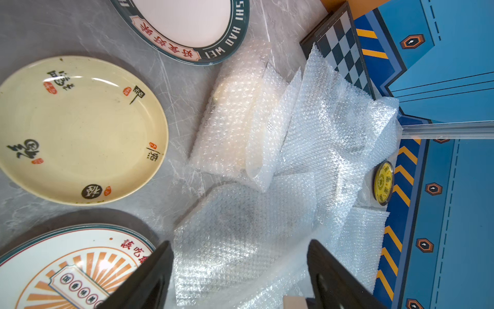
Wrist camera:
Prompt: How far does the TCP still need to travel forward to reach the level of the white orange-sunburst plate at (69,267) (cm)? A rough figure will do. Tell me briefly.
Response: 6 cm from the fingertips.

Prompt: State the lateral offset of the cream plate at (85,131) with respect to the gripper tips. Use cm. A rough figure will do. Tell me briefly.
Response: Around 18 cm left.

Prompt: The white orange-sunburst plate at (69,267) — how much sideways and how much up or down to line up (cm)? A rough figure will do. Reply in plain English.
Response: Needs 19 cm left and 11 cm down to point at the white orange-sunburst plate at (69,267).

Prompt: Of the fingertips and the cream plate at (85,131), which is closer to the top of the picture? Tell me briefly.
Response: The cream plate at (85,131) is closer to the top edge than the fingertips.

